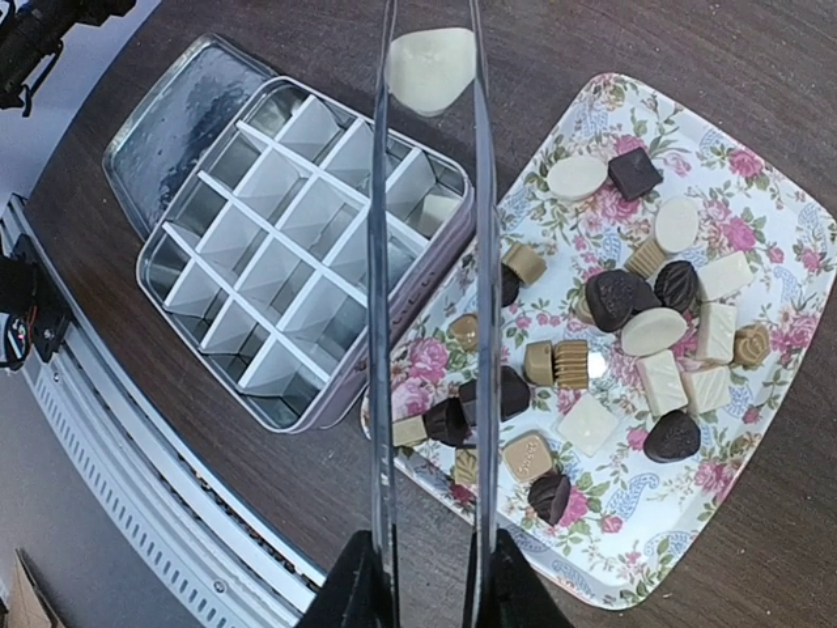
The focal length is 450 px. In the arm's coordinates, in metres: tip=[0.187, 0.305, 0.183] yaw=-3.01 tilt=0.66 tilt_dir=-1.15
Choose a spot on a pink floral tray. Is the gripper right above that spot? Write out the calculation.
Pink floral tray: at (634, 516)
Going straight down, the gripper lands at: (492, 460)
Error right in the picture ≈ 0.087 m
Error up in the picture ≈ -0.040 m
Picture right, in the arm's axes = (cos(yaw), sin(yaw)) = (cos(-3.01), sin(-3.01)) = (-0.991, -0.131)
Picture up, in the arm's axes = (-sin(yaw), cos(yaw)) = (0.131, -0.991)
Move = error right * picture right + error up * picture up = 0.087 * (-0.991, -0.131) + (-0.040) * (0.131, -0.991) = (-0.091, 0.028) m
Target = tip + move = (0.187, 0.305) + (-0.091, 0.028) = (0.096, 0.333) m
Distance to move = sqrt((-0.091)^2 + 0.028^2) = 0.095 m
Lined up (within 0.02 m)? 0.095 >= 0.02, so no
